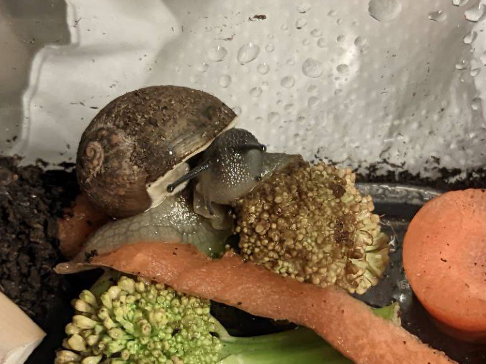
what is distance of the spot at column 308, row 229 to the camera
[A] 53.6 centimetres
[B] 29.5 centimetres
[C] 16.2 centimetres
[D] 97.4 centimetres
C
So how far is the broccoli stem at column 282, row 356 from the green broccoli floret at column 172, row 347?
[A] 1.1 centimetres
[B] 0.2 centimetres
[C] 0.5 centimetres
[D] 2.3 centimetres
D
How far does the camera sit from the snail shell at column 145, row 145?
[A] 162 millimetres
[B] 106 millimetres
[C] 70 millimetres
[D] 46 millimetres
A
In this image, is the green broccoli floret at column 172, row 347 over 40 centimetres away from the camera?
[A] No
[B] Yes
A
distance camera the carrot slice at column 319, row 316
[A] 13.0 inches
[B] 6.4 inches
B
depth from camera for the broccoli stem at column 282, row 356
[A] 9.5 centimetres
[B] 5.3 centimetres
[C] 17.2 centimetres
C
